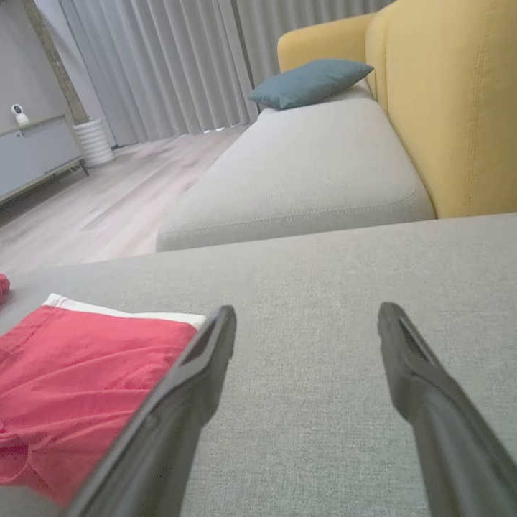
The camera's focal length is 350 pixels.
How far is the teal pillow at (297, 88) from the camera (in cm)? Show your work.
True span ~ 52.3 cm
Endpoints: (258, 103), (363, 63)
Apparent span = sqrt((363 - 258)**2 + (103 - 63)**2) = 112 px
Depth = focal length * true span / apparent span = 350 * 52.3 / 112 = 163.4 cm
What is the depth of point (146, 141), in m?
3.880
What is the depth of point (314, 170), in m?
0.738
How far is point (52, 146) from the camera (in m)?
2.621
